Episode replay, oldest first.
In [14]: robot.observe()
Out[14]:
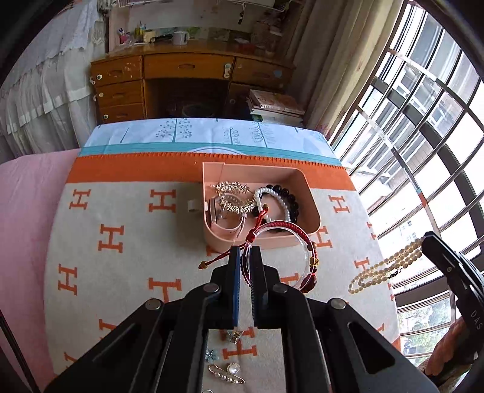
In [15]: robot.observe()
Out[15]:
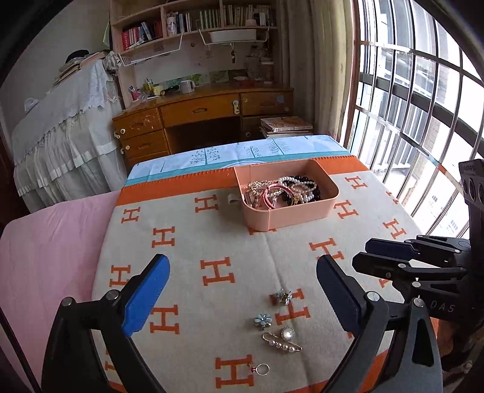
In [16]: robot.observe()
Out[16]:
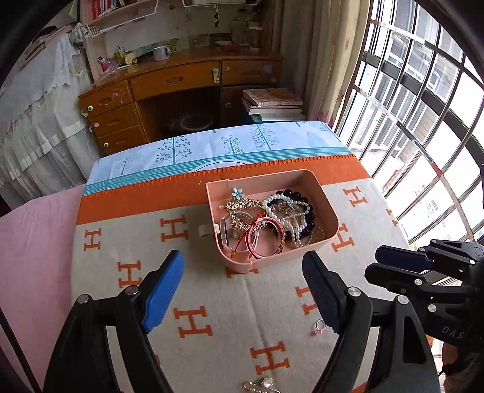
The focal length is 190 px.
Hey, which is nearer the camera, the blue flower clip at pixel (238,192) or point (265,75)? The blue flower clip at pixel (238,192), it seems.
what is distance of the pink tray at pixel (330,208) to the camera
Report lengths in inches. 10.2 in.
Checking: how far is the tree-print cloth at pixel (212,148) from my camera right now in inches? Depth: 15.4 in.
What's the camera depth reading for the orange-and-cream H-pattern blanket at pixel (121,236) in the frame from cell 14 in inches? It's about 9.4 in away.
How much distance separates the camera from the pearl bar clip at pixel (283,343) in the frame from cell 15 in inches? Looks like 7.0 in.
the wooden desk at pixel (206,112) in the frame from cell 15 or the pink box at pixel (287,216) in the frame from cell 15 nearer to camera The pink box is nearer.
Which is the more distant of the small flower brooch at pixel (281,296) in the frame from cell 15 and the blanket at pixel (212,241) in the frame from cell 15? the blanket
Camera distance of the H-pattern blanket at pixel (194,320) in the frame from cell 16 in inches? It's 8.2 in away.
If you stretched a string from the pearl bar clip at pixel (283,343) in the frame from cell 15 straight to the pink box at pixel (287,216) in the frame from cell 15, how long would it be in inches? roughly 7.5 in
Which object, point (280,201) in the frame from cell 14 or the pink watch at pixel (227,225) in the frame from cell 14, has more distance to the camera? Point (280,201) in the frame from cell 14 is deeper.
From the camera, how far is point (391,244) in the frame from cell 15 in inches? It's 5.4 in away.
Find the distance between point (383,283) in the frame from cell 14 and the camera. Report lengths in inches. Around 10.9 in.
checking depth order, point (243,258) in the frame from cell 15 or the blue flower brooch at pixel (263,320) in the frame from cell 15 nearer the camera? The blue flower brooch at pixel (263,320) in the frame from cell 15 is the nearer one.
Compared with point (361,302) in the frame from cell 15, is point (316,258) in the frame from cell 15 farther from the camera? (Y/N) Y
